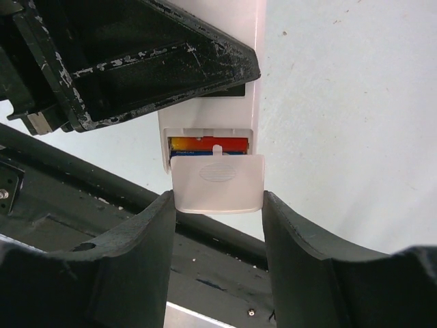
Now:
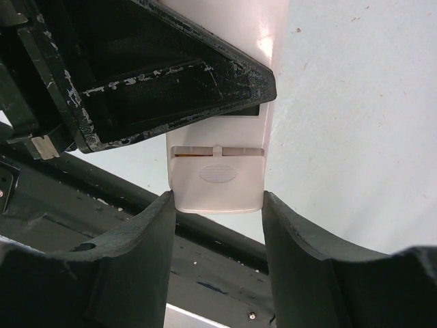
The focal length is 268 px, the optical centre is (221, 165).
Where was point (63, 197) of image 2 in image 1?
[66, 197]
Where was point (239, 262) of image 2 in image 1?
[236, 258]
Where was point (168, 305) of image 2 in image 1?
[168, 303]
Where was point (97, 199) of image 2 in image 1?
[98, 198]
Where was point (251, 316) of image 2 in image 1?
[250, 313]
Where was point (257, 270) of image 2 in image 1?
[255, 266]
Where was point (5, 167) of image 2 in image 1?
[11, 169]
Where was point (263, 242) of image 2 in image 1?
[261, 239]
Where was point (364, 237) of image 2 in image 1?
[358, 231]
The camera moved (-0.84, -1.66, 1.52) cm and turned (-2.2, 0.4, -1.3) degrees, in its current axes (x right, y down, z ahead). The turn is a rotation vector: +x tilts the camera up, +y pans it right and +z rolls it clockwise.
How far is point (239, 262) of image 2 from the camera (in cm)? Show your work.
In image 1: (236, 258)
Lens distortion: small
With the camera's turn undone = (236, 258) rotated by (2.2, -0.4, 1.3) degrees = (232, 247)
Parallax in y = 247 − 262 = -15 px
Pixels from centre = 247 − 165 = 82 px
Depth = (focal length × move down − pixels from centre × move ahead) / parallax = (268 × (-1.66) − 82 × 1.52) / (-15) = (-444.88 − 124.64) / (-15) = -569.52 / (-15) = 38.0 cm
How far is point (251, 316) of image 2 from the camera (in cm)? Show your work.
In image 1: (250, 313)
Lens distortion: small
With the camera's turn undone = (250, 313) rotated by (2.2, -0.4, 1.3) degrees = (244, 300)
Parallax in y = 300 − 316 = -16 px
Pixels from centre = 300 − 165 = 135 px
Depth = (focal length × move down − pixels from centre × move ahead) / parallax = (268 × (-1.66) − 135 × 1.52) / (-16) = (-444.88 − 205.2) / (-16) = -650.08 / (-16) = 40.6 cm
